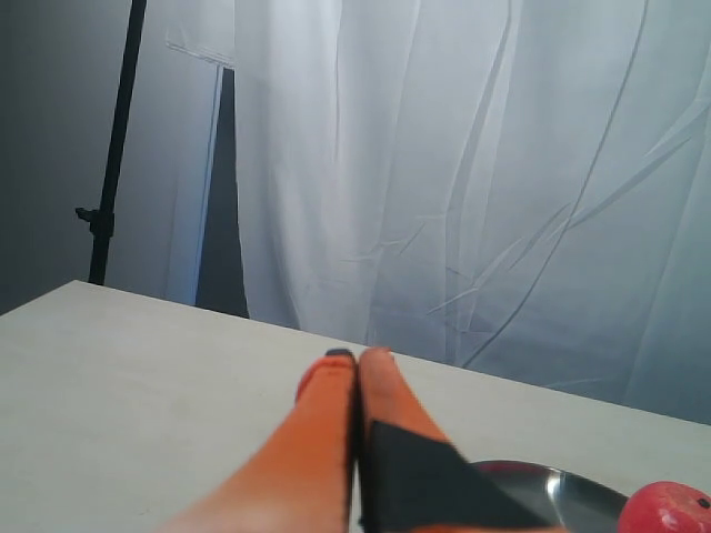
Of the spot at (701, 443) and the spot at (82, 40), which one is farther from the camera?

The spot at (82, 40).

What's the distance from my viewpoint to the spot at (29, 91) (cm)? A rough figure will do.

93 cm.

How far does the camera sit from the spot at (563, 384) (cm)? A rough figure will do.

87 cm.

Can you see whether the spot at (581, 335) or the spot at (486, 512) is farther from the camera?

The spot at (581, 335).

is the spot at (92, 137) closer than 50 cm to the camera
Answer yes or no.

No.

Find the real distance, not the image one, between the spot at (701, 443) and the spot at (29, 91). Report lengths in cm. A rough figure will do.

112 cm.

